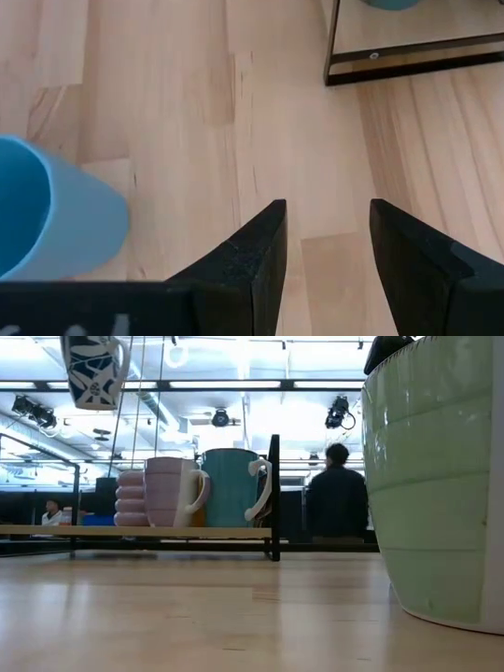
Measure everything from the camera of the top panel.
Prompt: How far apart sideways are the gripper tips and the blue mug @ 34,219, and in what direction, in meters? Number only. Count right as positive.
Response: -0.220

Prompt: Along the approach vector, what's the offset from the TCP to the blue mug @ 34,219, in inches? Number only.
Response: 4.9

